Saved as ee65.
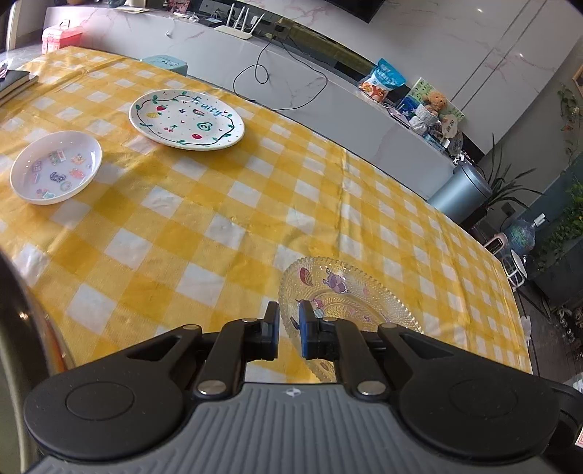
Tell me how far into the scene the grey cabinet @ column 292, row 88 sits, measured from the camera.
Maybe 124.2 centimeters.
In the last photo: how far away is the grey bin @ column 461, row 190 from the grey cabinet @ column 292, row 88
I get 107.0 centimeters.
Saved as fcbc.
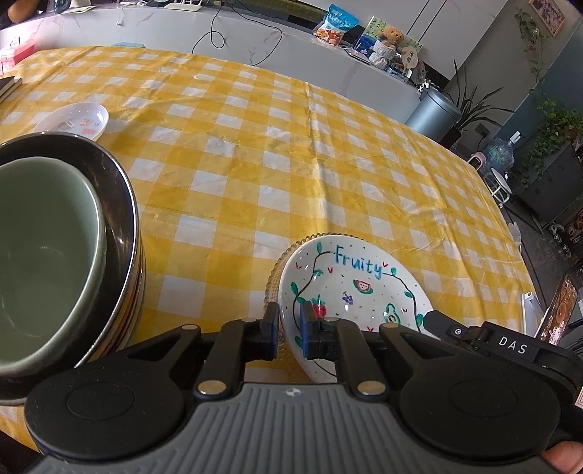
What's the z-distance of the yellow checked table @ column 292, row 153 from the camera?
I'd say 30.5 centimeters.
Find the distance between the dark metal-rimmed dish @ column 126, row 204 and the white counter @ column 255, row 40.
I'd say 146.7 centimeters.
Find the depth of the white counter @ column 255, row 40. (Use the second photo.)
The depth is 111.8 centimeters.
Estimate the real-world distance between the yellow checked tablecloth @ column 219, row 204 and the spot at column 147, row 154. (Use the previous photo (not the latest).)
9.7 centimeters or so.
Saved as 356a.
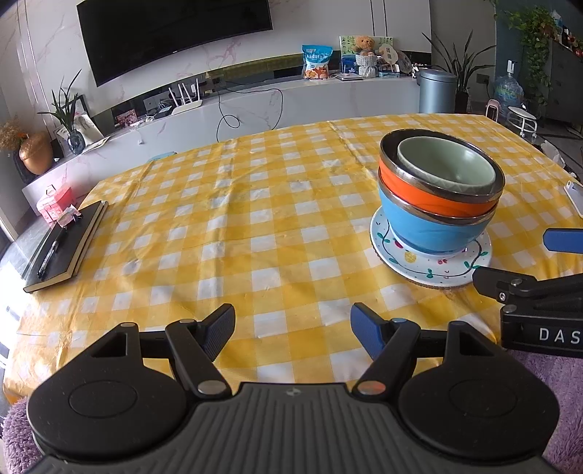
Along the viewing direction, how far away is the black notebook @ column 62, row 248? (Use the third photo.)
About 35.7 centimeters from the camera.
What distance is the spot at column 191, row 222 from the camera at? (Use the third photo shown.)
About 38.2 centimeters from the camera.
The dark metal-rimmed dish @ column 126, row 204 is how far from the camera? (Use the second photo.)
It's 9.5 centimeters away.
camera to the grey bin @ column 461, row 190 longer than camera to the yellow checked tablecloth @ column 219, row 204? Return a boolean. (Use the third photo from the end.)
true
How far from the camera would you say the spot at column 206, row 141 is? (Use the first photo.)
Its depth is about 27.8 centimeters.
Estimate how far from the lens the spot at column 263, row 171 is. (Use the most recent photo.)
46.0 centimeters or so.
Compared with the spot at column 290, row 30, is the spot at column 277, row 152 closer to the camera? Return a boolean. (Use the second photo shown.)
true
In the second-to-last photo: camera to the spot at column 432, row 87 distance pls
Around 139.8 centimeters.
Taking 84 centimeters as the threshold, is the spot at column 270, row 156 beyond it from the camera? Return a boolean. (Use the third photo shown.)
false
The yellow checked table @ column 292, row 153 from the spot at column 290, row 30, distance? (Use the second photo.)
Looks like 136.3 centimeters.
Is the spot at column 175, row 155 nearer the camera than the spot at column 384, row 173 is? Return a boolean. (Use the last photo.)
false
